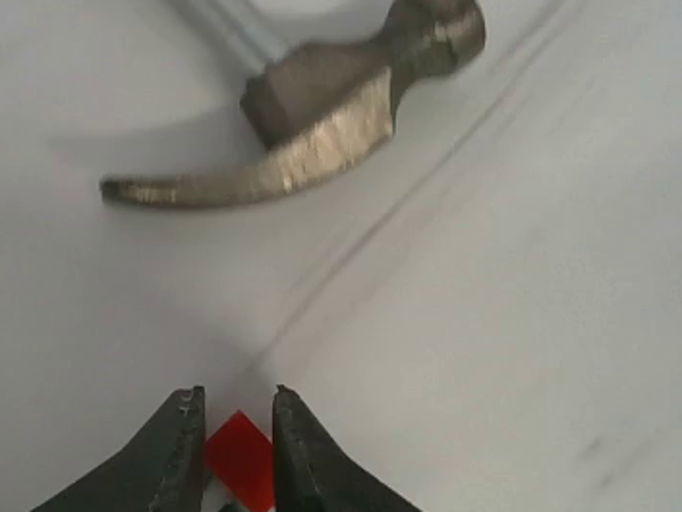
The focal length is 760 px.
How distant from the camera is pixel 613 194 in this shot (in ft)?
0.584

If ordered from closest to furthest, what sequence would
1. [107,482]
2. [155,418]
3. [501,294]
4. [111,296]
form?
[107,482] → [155,418] → [111,296] → [501,294]

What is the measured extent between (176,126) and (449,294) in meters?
0.067

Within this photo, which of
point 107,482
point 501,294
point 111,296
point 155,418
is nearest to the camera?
point 107,482

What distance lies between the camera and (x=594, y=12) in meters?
0.182

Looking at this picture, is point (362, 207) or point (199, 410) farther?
point (362, 207)

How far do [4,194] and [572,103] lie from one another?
4.88 inches

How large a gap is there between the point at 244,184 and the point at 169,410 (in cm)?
4.5

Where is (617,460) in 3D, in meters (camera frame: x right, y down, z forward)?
(0.059, 0.045, 0.170)

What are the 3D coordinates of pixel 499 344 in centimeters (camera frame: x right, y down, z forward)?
(3.3, 1.9, 16.6)

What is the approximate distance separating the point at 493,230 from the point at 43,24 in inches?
4.06

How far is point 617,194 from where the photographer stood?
17.8 cm

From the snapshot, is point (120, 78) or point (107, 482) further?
point (120, 78)

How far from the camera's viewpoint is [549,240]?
173mm

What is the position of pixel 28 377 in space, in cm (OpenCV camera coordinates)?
(-6.1, 2.4, 14.0)

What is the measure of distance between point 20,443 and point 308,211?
0.243 feet

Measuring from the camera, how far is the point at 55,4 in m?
0.150

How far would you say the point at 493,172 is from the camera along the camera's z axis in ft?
0.561

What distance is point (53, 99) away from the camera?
148 millimetres

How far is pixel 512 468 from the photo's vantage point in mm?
163

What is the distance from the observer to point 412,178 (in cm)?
16.6

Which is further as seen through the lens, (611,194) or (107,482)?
(611,194)

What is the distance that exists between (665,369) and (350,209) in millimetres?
79
